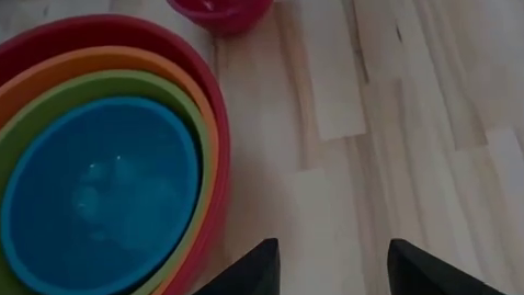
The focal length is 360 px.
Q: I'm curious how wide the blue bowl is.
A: Maybe 0.154 m.
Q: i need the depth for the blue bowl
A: About 0.297 m from the camera.
